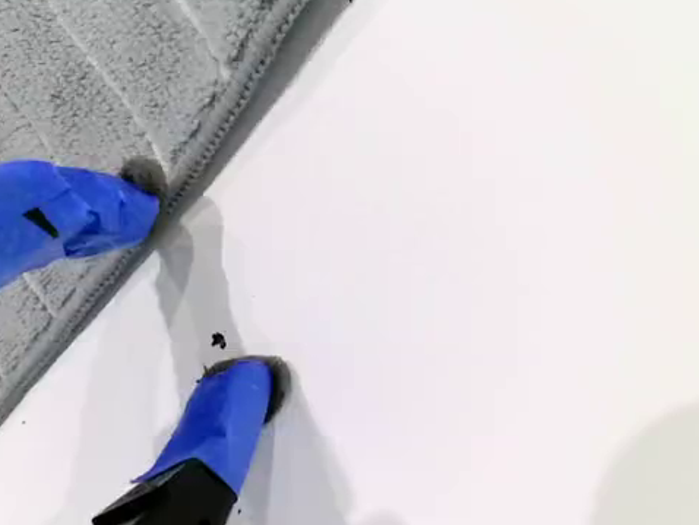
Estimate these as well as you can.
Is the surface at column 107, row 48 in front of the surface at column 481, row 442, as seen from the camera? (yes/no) No.
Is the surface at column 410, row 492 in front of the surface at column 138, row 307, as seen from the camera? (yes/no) Yes.
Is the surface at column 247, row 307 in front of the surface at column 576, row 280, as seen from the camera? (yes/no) No.
